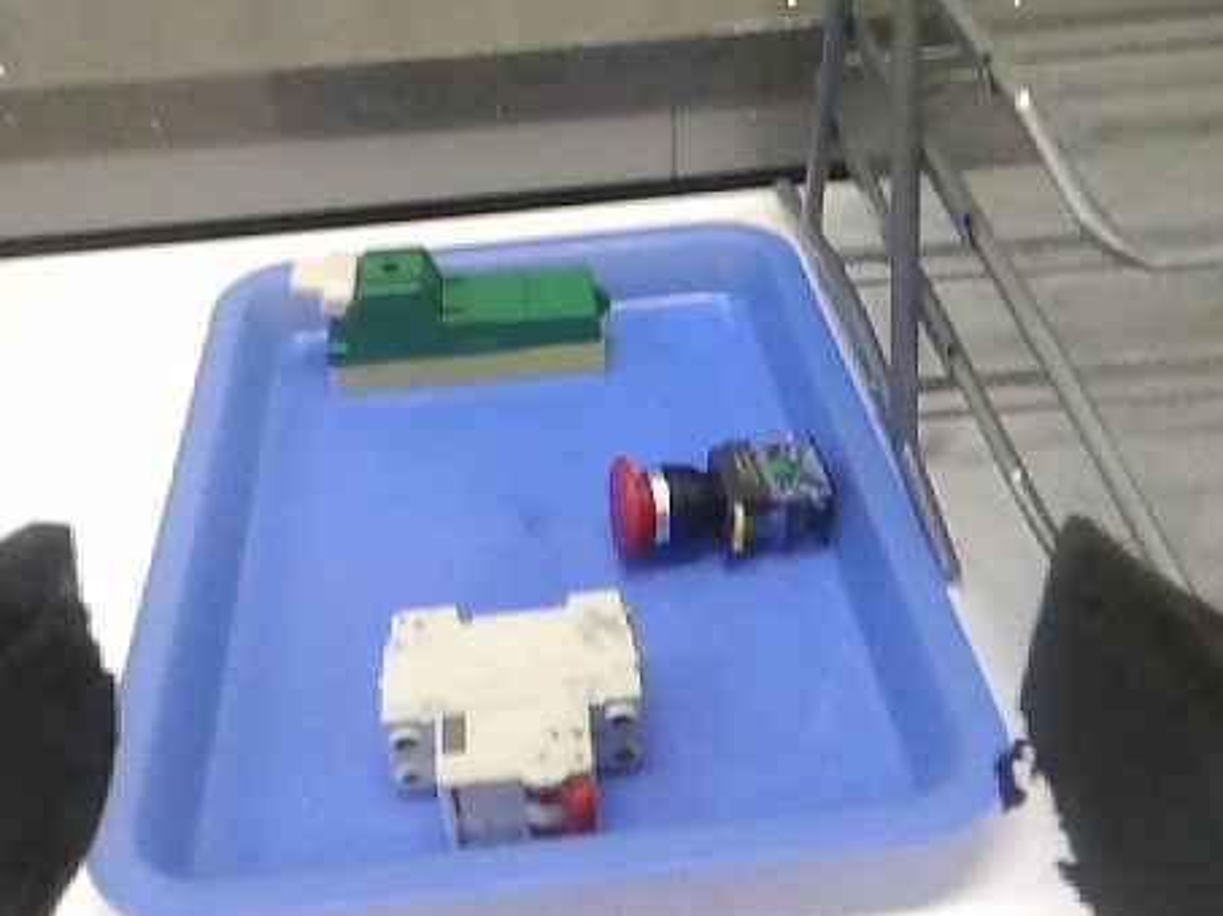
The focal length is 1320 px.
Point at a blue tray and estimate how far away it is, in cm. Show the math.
Position in the image: (819, 717)
Opposite edges: (144, 608), (914, 521)
Size in the image = √((914 - 144)² + (608 - 521)²) = 775 px
Actual size ≈ 25.8 cm
Depth = focal length · actual size / size in the image = 1320 · 25.8 / 775 = 43.9 cm
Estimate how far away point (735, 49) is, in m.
0.64
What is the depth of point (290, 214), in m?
0.69
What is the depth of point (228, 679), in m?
0.45
